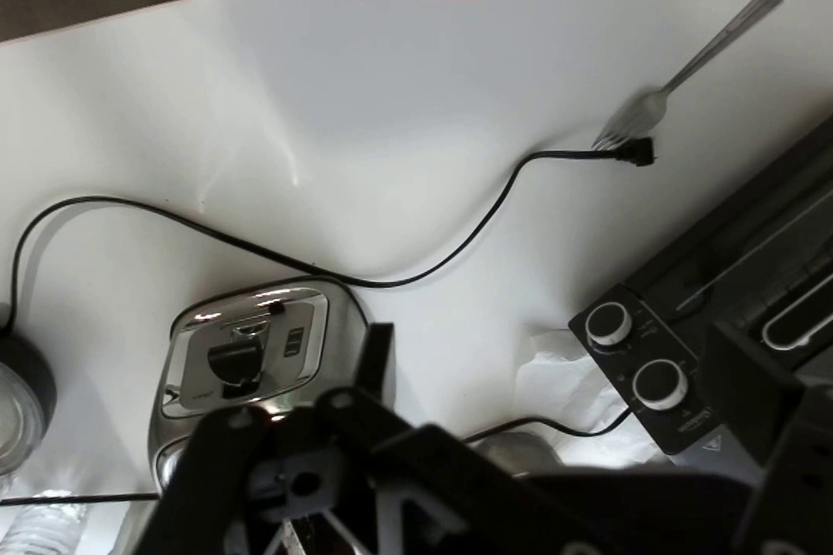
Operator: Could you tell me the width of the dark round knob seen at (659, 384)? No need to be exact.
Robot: 4 centimetres wide.
